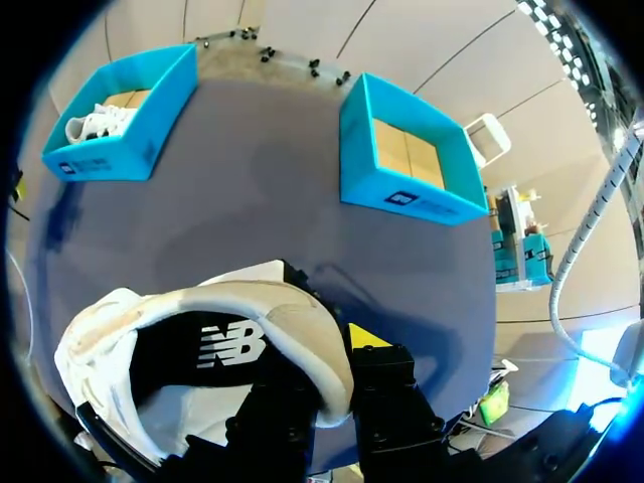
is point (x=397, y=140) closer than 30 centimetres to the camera No
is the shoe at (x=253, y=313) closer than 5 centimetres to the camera No
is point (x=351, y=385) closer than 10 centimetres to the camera Yes
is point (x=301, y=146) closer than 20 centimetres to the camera No
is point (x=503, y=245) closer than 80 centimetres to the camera No
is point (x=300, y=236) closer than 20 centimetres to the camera No
